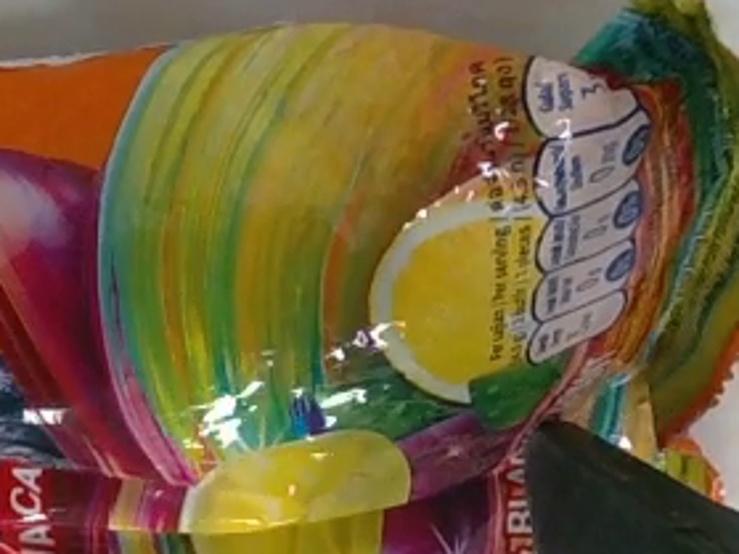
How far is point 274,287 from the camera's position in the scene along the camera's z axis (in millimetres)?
101

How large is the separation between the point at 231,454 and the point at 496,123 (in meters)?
0.044

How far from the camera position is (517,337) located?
0.352 ft

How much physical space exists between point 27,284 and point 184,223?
0.017 metres

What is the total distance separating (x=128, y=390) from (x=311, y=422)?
19mm

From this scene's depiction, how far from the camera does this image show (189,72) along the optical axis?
0.324 feet

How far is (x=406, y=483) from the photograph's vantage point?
0.118 meters

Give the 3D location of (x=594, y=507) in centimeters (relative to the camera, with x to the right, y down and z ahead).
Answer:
(2.6, 2.7, 12.3)

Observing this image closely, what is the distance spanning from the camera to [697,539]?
101 millimetres

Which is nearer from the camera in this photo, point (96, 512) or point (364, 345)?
point (364, 345)

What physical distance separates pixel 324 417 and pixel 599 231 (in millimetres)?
33

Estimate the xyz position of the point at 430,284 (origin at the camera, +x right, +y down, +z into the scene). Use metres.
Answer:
(0.006, 0.001, 0.102)

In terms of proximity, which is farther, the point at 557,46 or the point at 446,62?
the point at 557,46

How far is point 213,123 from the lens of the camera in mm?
98

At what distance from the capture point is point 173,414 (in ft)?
0.346

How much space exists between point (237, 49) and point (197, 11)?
0.063 ft

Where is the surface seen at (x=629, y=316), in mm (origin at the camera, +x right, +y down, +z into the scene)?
(27, 4, 115)

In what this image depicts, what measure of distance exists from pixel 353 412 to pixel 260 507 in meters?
0.019

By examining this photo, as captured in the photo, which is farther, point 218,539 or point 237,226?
point 218,539

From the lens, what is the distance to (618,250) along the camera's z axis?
10.9cm

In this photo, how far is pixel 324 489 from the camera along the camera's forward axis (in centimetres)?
11.7
